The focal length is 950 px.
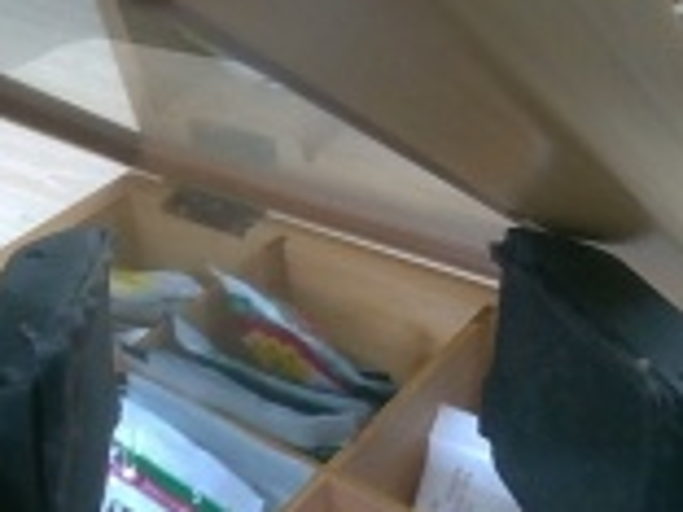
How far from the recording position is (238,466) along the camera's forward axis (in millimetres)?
216

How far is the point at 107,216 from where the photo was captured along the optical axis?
317 mm

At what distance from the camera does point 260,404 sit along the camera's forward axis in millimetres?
222

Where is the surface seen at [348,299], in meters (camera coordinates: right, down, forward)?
(0.001, 0.013, 0.281)

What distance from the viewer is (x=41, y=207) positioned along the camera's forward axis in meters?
0.473

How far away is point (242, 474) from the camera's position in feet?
0.709

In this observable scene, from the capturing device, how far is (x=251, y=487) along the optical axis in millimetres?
215

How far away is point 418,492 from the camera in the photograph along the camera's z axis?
0.779 ft

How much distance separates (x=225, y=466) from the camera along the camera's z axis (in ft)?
0.715

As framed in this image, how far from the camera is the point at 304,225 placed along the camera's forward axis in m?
0.284

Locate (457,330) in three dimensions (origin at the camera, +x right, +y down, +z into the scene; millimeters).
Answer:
(30, 20, 260)

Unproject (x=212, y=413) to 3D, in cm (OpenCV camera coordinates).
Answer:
(-3.1, 3.7, 22.3)

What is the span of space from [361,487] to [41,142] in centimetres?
39.2
